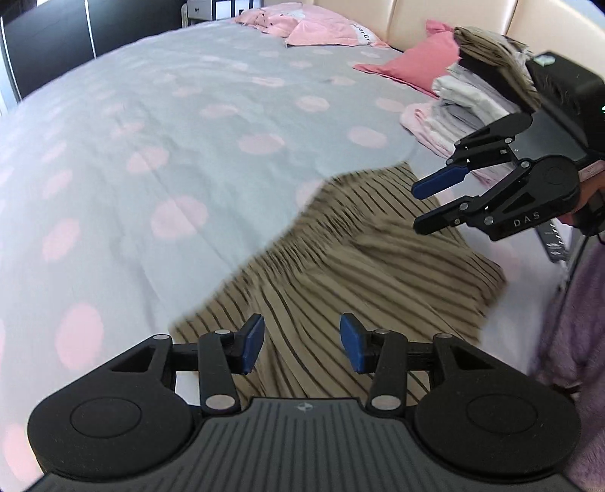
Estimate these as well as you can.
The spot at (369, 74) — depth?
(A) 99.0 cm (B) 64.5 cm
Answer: B
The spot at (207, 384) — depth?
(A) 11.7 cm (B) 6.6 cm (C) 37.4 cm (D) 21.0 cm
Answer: B
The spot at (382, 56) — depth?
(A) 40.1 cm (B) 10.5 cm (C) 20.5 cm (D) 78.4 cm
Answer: D
